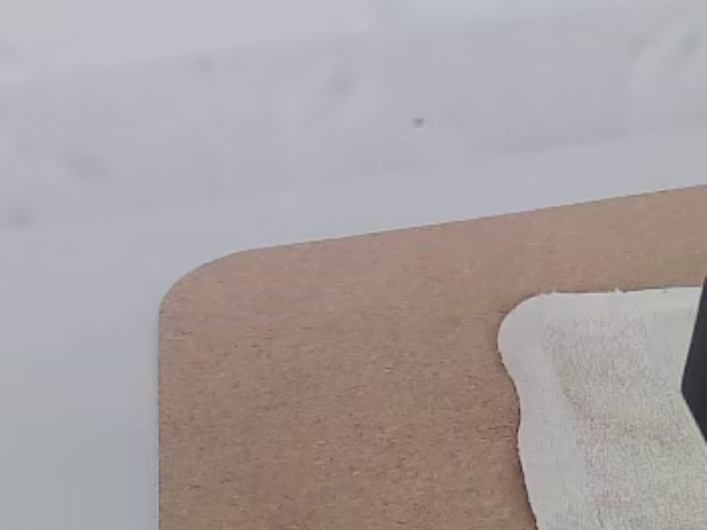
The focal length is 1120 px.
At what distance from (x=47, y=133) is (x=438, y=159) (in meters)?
0.291

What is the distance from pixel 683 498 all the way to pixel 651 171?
19.2 cm

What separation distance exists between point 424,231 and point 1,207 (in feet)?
1.508

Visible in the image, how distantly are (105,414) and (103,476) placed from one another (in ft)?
0.102

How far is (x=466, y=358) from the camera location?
1.317 ft

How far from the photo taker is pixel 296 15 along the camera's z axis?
738 millimetres

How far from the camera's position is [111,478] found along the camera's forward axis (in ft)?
1.215

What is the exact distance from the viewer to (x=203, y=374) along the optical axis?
1.329 feet

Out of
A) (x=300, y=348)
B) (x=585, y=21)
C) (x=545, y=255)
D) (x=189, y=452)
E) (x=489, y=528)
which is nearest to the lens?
(x=489, y=528)

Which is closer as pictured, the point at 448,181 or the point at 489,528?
the point at 489,528

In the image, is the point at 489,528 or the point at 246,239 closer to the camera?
the point at 489,528

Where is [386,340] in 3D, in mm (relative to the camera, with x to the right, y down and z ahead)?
(12, 28, 413)

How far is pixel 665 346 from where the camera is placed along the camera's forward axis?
393 mm

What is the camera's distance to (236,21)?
0.735 meters

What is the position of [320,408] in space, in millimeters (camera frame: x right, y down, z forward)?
(-11, 51, 388)

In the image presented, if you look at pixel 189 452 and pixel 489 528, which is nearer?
pixel 489 528

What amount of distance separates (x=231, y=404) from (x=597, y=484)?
5.23 inches

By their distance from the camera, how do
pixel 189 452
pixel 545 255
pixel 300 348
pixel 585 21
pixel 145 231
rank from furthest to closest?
1. pixel 585 21
2. pixel 145 231
3. pixel 545 255
4. pixel 300 348
5. pixel 189 452

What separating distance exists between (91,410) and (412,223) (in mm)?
159

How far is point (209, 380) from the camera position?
1.321 ft

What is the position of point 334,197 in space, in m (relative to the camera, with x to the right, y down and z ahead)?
(-0.008, -0.030, 0.491)

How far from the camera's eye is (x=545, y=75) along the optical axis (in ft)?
2.601

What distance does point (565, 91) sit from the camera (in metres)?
0.803
